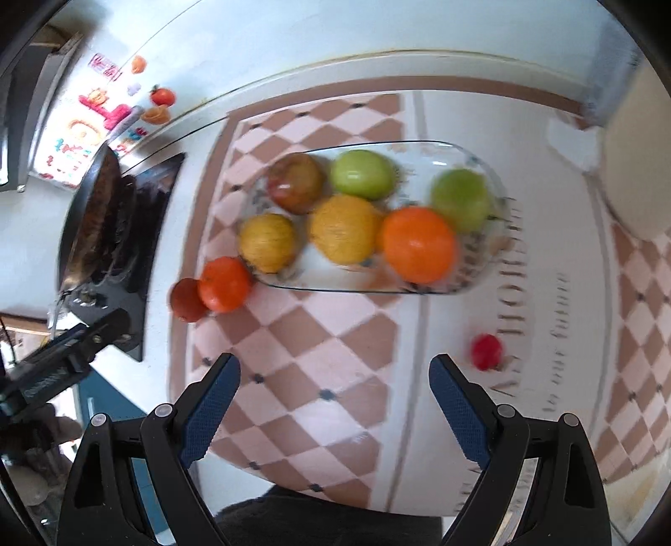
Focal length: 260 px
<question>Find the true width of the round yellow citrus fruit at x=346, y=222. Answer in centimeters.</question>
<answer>5.5</answer>
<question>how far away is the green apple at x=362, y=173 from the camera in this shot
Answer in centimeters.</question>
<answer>21.2</answer>
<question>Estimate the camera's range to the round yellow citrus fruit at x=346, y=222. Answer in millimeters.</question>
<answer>196</answer>
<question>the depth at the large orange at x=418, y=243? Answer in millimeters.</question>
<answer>178</answer>
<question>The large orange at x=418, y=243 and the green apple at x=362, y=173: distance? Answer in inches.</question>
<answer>3.3</answer>
